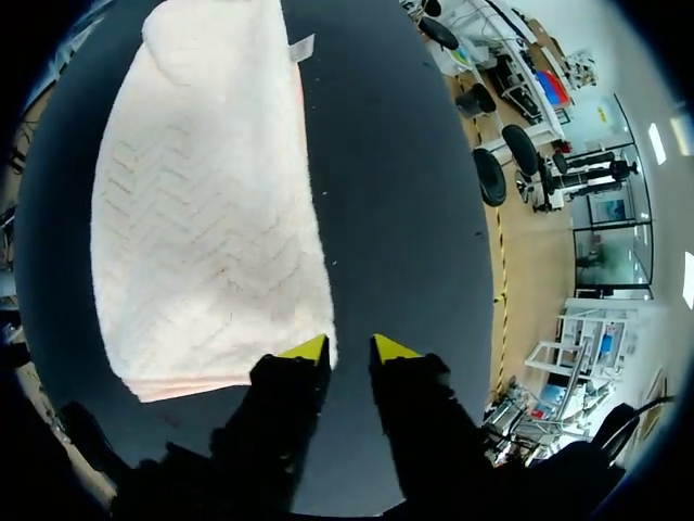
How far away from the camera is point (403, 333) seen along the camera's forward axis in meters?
0.215

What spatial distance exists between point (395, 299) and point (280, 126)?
19.0 cm

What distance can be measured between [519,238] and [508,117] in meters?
1.301

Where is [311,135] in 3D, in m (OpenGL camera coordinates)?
(-0.037, 0.111, -0.182)

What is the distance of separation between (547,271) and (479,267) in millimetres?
2661

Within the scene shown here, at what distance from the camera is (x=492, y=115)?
1.478 m

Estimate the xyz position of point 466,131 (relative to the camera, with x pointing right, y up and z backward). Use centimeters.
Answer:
(82.9, 92.1, -132.1)

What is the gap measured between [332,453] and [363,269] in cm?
20.3

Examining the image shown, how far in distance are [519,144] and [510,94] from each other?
168.9cm

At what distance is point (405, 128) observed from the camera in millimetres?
222

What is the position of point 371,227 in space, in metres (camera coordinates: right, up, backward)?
(0.017, 0.028, -0.203)

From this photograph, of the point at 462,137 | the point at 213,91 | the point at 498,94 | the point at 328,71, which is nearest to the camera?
the point at 213,91

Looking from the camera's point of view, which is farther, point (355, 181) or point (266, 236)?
point (355, 181)

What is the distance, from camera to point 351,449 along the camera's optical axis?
188 millimetres

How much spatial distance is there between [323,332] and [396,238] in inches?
4.26

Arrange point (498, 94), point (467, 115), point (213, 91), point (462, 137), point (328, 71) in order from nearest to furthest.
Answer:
point (213, 91)
point (328, 71)
point (462, 137)
point (467, 115)
point (498, 94)

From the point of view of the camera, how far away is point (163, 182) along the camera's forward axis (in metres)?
0.127

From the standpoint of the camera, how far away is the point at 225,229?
0.490 feet

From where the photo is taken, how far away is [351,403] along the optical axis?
0.191 metres

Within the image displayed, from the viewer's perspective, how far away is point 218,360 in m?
0.139

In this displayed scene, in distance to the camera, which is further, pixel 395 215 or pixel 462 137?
pixel 462 137

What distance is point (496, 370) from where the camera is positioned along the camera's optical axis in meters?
1.496

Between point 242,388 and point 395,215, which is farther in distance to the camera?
point 395,215
